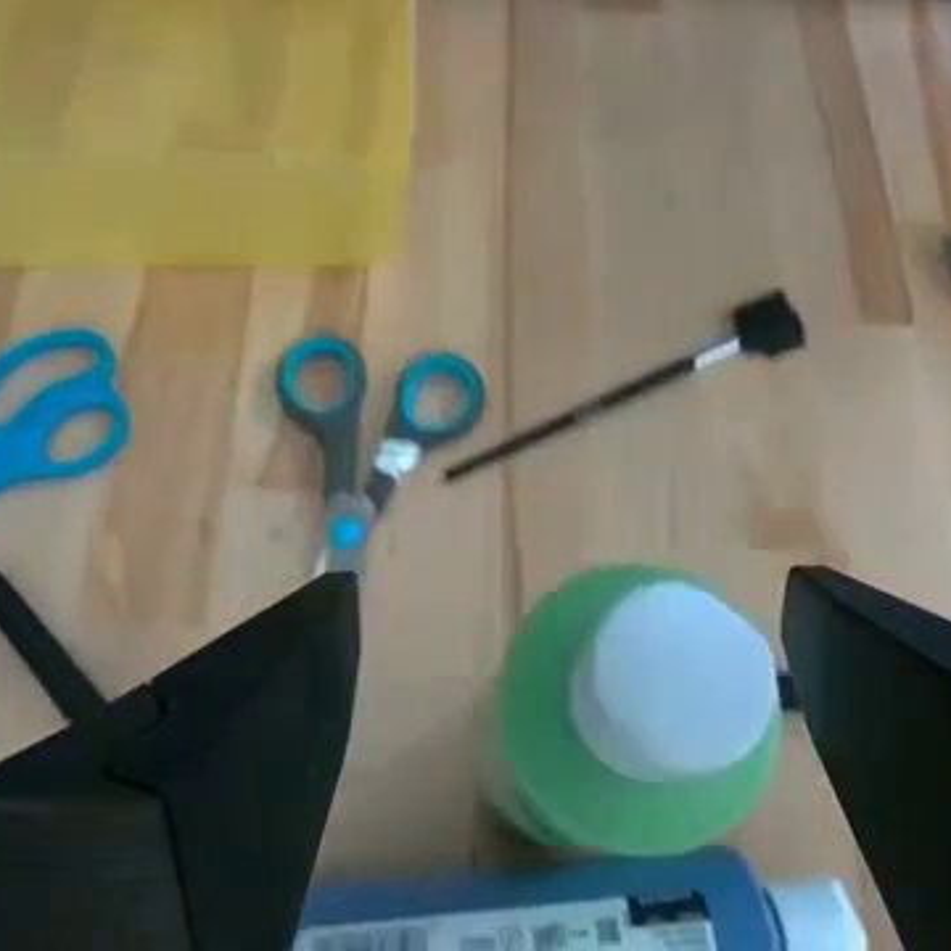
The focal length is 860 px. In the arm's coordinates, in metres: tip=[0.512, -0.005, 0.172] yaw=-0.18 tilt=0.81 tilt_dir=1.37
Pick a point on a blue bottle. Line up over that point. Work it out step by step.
Blue bottle: at (688, 902)
Where the gripper would land: (580, 647)
Error right in the picture ~ 0.038 m
Error up in the picture ~ -0.035 m
Picture right, in the arm's axes = (cos(yaw), sin(yaw)) = (cos(-0.18), sin(-0.18)) = (0.984, -0.179)
Picture up, in the arm's axes = (-sin(yaw), cos(yaw)) = (0.179, 0.984)
Move = error right * picture right + error up * picture up = 0.038 * (0.984, -0.179) + (-0.035) * (0.179, 0.984) = (0.031, -0.041) m
Goal = tip + move = (0.512, -0.005) + (0.031, -0.041) = (0.543, -0.046) m
Length of the move = sqrt(0.031**2 + (-0.041)**2) = 0.051 m
Lined up to begin with (within 0.02 m)? 0.051 >= 0.02, so no
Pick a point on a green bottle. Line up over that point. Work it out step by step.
Green bottle: at (630, 762)
Where the gripper would land: (580, 647)
Error right in the picture ~ 0.007 m
Error up in the picture ~ -0.015 m
Picture right, in the arm's axes = (cos(yaw), sin(yaw)) = (cos(-0.18), sin(-0.18)) = (0.984, -0.179)
Picture up, in the arm's axes = (-sin(yaw), cos(yaw)) = (0.179, 0.984)
Move = error right * picture right + error up * picture up = 0.007 * (0.984, -0.179) + (-0.015) * (0.179, 0.984) = (0.004, -0.016) m
Goal = tip + move = (0.512, -0.005) + (0.004, -0.016) = (0.516, -0.021) m
Length of the move = sqrt(0.004**2 + (-0.016)**2) = 0.016 m
Lined up to begin with (within 0.02 m)? 0.016 < 0.02, so yes
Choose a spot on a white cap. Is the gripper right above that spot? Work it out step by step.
White cap: at (669, 690)
Where the gripper would land: (580, 647)
Error right in the picture ~ 0.012 m
Error up in the picture ~ -0.007 m
Picture right, in the arm's axes = (cos(yaw), sin(yaw)) = (cos(-0.18), sin(-0.18)) = (0.984, -0.179)
Picture up, in the arm's axes = (-sin(yaw), cos(yaw)) = (0.179, 0.984)
Move = error right * picture right + error up * picture up = 0.012 * (0.984, -0.179) + (-0.007) * (0.179, 0.984) = (0.011, -0.009) m
Goal = tip + move = (0.512, -0.005) + (0.011, -0.009) = (0.523, -0.014) m
Length of the move = sqrt(0.011**2 + (-0.009)**2) = 0.014 m
Lined up (within 0.02 m)? 0.014 < 0.02, so yes
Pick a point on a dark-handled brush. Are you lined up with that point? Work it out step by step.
Dark-handled brush: at (764, 318)
Where the gripper would land: (580, 647)
Error right in the picture ~ 0.093 m
Error up in the picture ~ 0.169 m
Picture right, in the arm's axes = (cos(yaw), sin(yaw)) = (cos(-0.18), sin(-0.18)) = (0.984, -0.179)
Picture up, in the arm's axes = (-sin(yaw), cos(yaw)) = (0.179, 0.984)
Move = error right * picture right + error up * picture up = 0.093 * (0.984, -0.179) + 0.169 * (0.179, 0.984) = (0.122, 0.150) m
Goal = tip + move = (0.512, -0.005) + (0.122, 0.150) = (0.634, 0.145) m
Length of the move = sqrt(0.122**2 + 0.150**2) = 0.193 m
Lined up (within 0.02 m)? 0.193 >= 0.02, so no
